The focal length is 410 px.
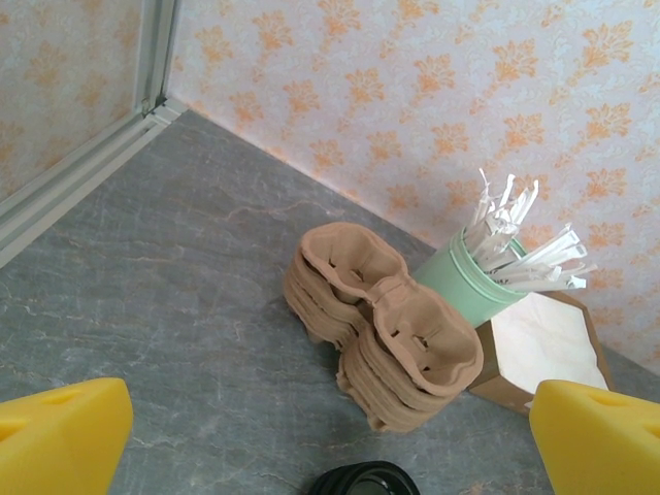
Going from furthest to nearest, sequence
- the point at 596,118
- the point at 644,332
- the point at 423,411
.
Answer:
the point at 644,332 > the point at 596,118 > the point at 423,411

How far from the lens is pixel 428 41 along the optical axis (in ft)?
1.647

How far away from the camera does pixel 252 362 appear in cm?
42.8

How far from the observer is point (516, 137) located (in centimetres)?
55.2

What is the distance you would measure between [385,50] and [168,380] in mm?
464

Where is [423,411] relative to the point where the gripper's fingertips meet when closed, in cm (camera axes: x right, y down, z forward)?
(8.9, 11.5, 27.6)

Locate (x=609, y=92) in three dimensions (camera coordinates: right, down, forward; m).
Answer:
(0.345, -0.189, 0.486)

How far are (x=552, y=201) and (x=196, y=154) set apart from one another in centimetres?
52.5

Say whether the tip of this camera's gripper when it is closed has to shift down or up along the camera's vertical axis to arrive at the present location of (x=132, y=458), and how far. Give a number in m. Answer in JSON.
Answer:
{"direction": "down", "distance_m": 0.140}

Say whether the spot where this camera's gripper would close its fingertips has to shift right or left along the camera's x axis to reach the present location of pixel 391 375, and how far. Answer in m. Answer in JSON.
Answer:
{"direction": "right", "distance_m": 0.057}

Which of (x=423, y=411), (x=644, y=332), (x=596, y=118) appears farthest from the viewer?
(x=644, y=332)

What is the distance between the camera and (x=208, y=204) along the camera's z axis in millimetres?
529

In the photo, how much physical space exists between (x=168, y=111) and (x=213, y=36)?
133 millimetres

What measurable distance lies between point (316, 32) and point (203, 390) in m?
0.455

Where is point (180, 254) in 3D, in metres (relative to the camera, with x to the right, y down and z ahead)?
(-0.167, 0.007, 0.468)

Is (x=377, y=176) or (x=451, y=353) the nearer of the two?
(x=451, y=353)

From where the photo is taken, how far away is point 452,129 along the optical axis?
0.567m

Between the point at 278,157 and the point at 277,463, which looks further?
the point at 278,157

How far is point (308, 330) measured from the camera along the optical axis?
464mm

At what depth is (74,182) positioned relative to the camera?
477 mm

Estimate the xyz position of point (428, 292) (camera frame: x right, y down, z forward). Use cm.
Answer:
(10.6, 4.5, 41.6)

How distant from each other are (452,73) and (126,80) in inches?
17.79

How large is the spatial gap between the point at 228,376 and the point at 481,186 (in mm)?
452

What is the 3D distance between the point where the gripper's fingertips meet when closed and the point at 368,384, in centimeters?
30.7

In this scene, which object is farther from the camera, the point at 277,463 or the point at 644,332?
the point at 644,332

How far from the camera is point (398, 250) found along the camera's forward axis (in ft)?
2.105

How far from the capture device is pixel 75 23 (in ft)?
1.411
